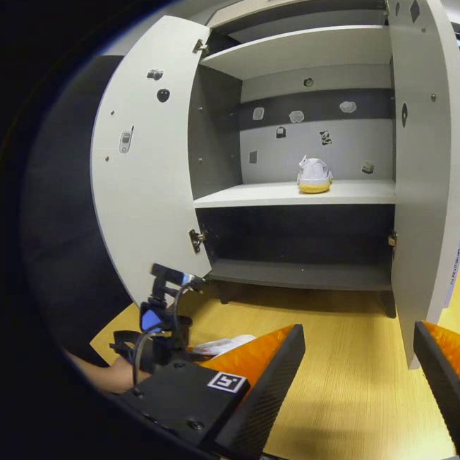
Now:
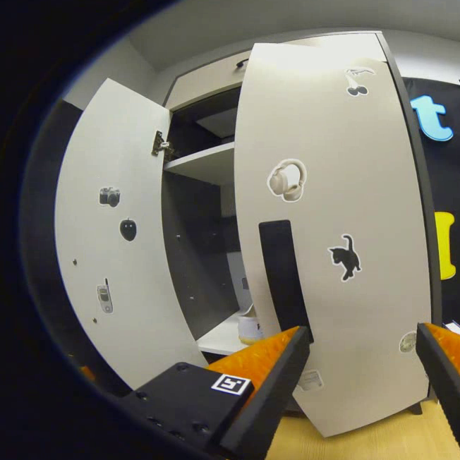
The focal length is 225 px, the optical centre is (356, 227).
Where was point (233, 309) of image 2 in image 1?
[237, 181]
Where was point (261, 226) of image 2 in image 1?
moved
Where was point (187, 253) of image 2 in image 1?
[205, 124]
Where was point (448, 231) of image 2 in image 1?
hidden
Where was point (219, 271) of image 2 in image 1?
[230, 144]
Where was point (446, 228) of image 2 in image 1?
hidden
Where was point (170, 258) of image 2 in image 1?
[190, 123]
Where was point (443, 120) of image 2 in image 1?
out of view
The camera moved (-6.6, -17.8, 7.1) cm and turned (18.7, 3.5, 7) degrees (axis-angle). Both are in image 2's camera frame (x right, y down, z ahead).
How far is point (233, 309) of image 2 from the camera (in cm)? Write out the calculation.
Match in image 1: (237, 181)
Lens distortion: too large to triangulate
Estimated depth ≈ 57.3 cm
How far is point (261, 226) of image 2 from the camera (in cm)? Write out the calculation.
Match in image 1: it moved, so can't triangulate
Estimated depth ≈ 27.6 cm
